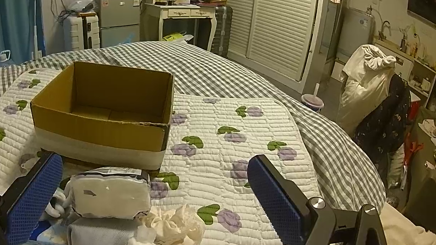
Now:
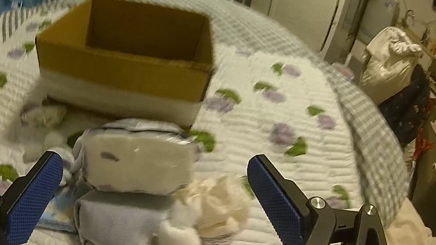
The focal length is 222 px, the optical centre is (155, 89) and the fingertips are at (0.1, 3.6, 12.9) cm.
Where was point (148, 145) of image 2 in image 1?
[115, 184]
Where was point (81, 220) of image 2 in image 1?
[72, 240]
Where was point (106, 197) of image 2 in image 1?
[89, 223]
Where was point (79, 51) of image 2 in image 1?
[65, 114]
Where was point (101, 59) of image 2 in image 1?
[82, 121]
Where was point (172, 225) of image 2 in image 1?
[137, 241]
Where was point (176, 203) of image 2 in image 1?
[141, 226]
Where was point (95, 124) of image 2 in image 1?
[80, 171]
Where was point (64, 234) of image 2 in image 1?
out of view
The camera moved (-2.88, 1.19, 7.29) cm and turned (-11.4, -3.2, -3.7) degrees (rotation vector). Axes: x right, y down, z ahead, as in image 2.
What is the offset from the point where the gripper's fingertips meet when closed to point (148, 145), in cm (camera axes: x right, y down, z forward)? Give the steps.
Same point in image 1: (115, 184)
Lens distortion: too large to triangulate
Estimated depth ~ 15.3 cm
Right of the camera = (x - centre x) * depth / focal length = (148 - 155) * 15.3 / 222 = -0.5 cm
Down from the camera = (y - centre y) * depth / focal length = (145 - 89) * 15.3 / 222 = 3.9 cm
Offset = (right, down, depth) - fingertips = (-0.5, 3.9, 15.3) - (0.1, 3.6, 12.9) = (-0.6, 0.3, 2.4) cm
Between the fingers? no
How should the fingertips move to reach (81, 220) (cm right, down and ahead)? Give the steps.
Same point in image 1: (72, 240)
Lens distortion: too large to triangulate
Estimated depth ~ 15.2 cm
Right of the camera ~ -6.1 cm
Down from the camera ~ 10.8 cm
Offset = (right, down, depth) - fingertips = (-6.1, 10.8, 15.2) - (0.1, 3.6, 12.9) = (-6.2, 7.2, 2.3) cm
Between the fingers? no
